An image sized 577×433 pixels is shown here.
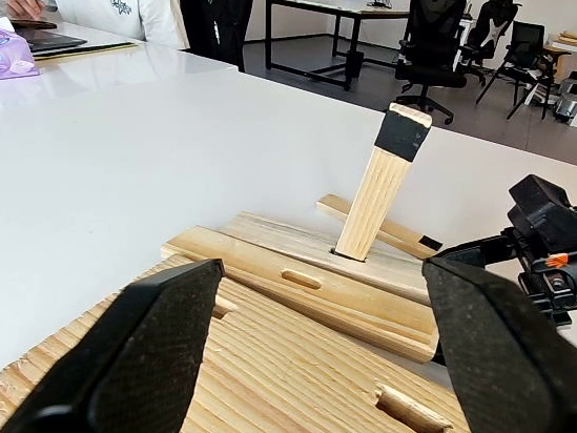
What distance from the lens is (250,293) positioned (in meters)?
0.219

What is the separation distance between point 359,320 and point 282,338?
55mm

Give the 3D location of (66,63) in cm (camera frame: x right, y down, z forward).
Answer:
(-43.3, -29.7, 69.3)

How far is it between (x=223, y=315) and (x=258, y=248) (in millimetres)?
69

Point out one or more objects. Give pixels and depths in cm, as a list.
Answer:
- leg (283, 245): 27.8 cm
- crossbar (372, 198): 23.5 cm

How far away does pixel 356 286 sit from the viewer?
0.766 feet

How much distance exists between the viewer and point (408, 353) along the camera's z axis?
192 millimetres

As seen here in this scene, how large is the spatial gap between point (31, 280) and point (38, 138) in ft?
0.832

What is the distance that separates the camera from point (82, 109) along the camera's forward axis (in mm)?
502

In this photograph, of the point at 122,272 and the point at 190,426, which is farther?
the point at 122,272

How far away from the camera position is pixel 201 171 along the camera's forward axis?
1.265 feet

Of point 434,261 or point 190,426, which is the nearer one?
point 434,261

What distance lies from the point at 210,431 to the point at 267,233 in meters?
0.168

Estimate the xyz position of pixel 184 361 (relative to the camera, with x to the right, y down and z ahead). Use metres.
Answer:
(-0.024, 0.033, 0.073)

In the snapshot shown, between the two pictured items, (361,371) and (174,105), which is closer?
(361,371)

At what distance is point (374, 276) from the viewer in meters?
0.250

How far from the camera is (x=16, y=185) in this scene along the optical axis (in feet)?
1.103

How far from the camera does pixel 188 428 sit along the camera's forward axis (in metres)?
0.148
